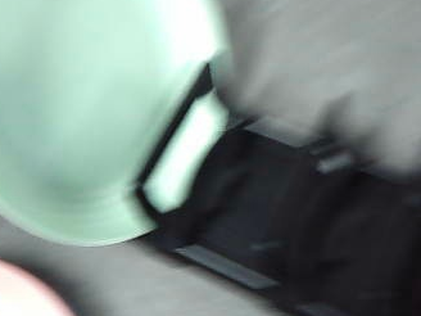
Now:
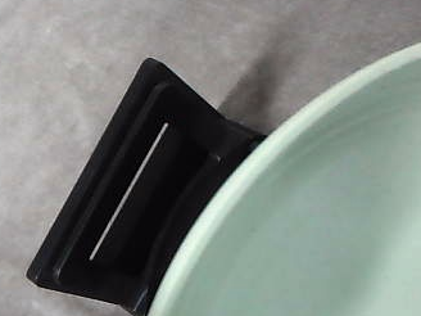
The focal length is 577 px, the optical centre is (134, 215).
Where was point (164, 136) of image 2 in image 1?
out of view
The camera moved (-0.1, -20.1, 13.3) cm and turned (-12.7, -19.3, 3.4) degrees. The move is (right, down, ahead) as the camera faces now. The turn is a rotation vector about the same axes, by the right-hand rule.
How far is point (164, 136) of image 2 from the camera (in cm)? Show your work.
Match in image 1: out of view, so can't triangulate
Estimated depth: about 28.1 cm
